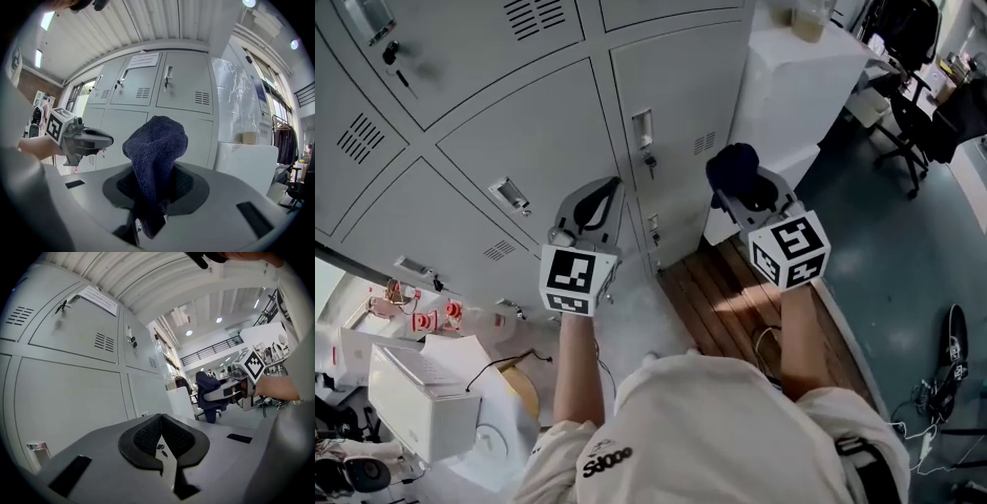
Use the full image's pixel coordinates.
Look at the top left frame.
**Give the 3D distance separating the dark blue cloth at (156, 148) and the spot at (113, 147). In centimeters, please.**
37

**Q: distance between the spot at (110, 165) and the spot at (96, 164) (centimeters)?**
13

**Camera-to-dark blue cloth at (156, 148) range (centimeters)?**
7

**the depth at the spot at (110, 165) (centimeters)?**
34

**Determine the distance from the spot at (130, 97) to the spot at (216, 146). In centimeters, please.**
48

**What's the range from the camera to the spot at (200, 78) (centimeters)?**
32

